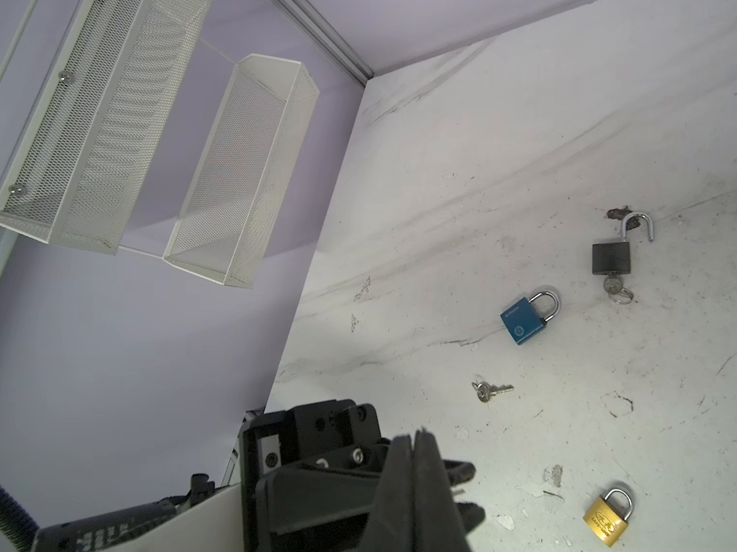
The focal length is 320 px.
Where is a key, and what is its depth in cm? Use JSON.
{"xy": [488, 390], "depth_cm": 36.8}
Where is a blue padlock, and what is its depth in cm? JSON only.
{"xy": [523, 322], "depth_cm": 35.0}
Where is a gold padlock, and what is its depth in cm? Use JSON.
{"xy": [603, 518], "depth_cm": 27.0}
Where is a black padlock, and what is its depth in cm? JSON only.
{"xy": [609, 254], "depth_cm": 31.9}
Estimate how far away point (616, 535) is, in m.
0.264
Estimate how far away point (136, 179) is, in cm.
38.2
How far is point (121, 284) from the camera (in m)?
0.482
